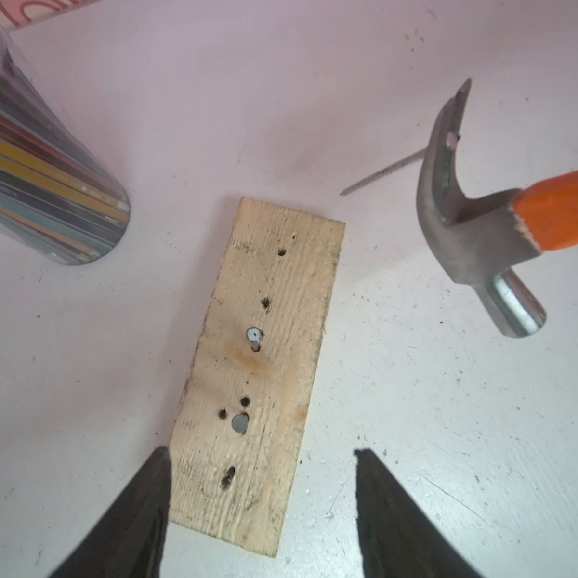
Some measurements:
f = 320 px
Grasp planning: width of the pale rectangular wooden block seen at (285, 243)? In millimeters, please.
78
